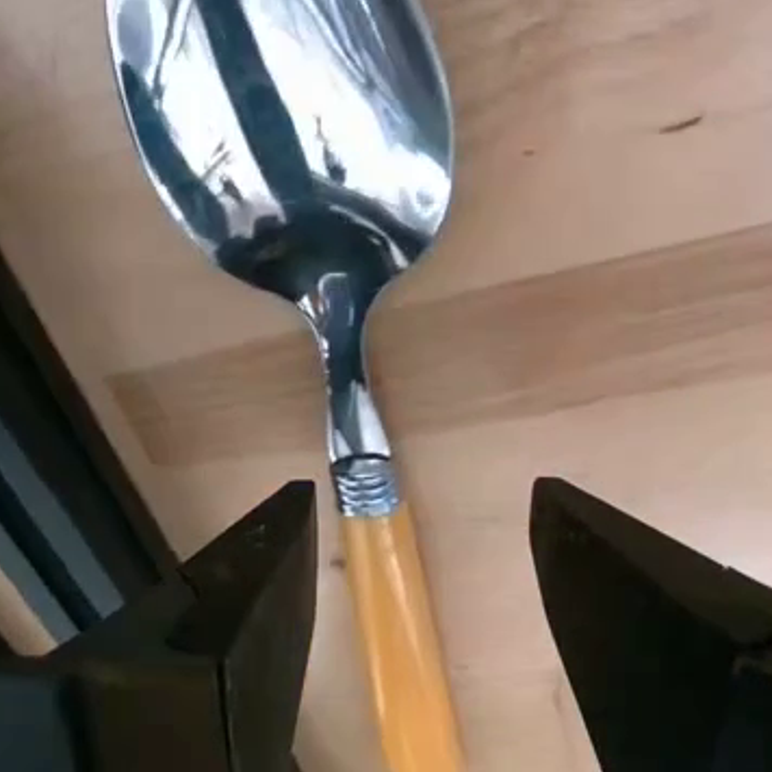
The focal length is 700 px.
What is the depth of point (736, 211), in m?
0.10
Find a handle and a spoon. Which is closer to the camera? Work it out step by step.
Handle: at (417, 721), depth ≈ 15.0 cm
Spoon: at (282, 85), depth ≈ 8.5 cm
Compare the depths: 8.5 < 15.0
Answer: spoon
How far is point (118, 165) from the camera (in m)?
0.10
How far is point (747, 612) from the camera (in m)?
0.06
